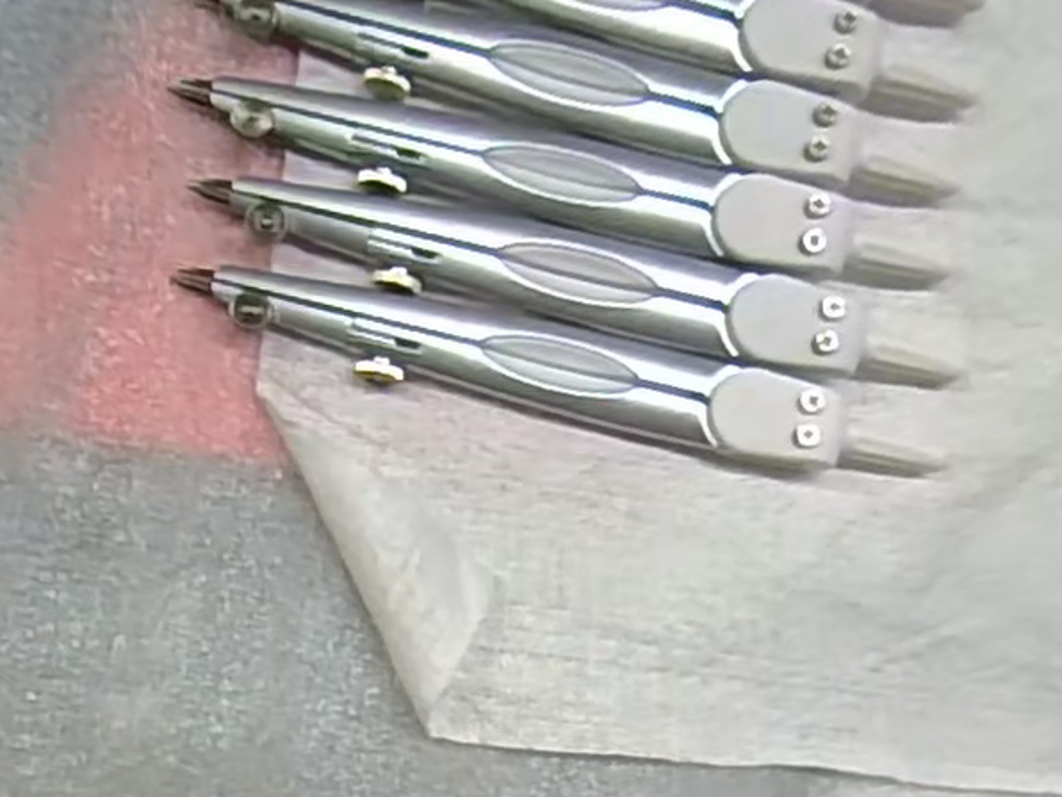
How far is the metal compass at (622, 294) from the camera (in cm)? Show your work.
Opposite edges: (194, 192), (938, 353)
True span ≈ 12.7 cm
Span in pixels = √((938 − 194)² + (353 − 192)²) = 761 px
Focal length ≈ 1130 px
Depth = focal length × true span ÷ span in pixels = 1130 × 12.7 ÷ 761 = 18.9 cm
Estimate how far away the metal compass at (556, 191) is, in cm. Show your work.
Opposite edges: (181, 96), (932, 253)
True span ≈ 12.7 cm
Span in pixels = √((932 − 181)² + (253 − 96)²) = 767 px
Depth = focal length × true span ÷ span in pixels = 1130 × 12.7 ÷ 767 = 18.7 cm
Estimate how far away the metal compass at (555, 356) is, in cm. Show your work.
Opposite edges: (182, 288), (932, 458)
True span ≈ 12.8 cm
Span in pixels = √((932 − 182)² + (458 − 288)²) = 769 px
Depth = focal length × true span ÷ span in pixels = 1130 × 12.8 ÷ 769 = 18.8 cm
